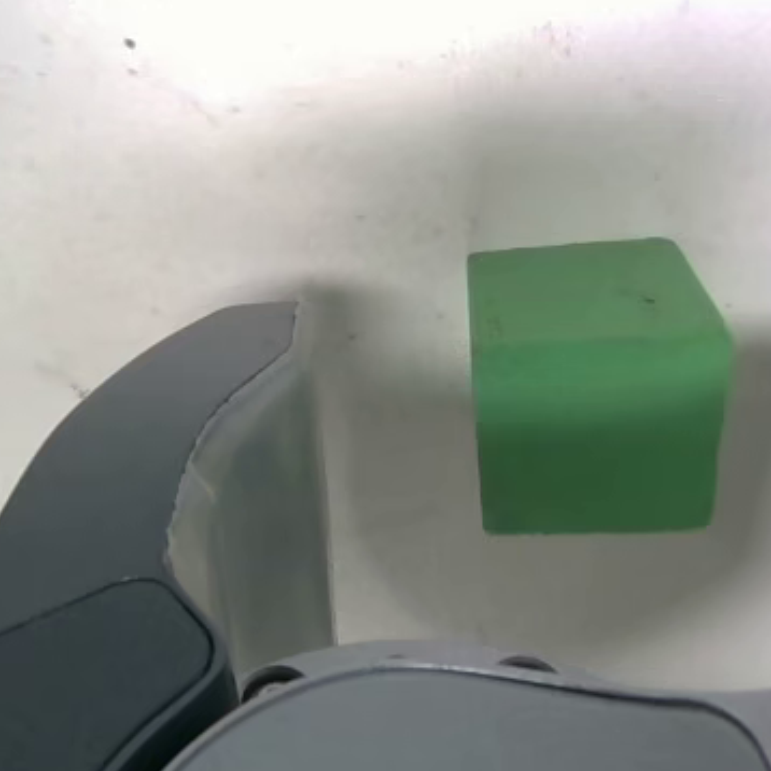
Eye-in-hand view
the green cube width (real) (mm) = 39
lens-to-green cube distance (mm) = 131
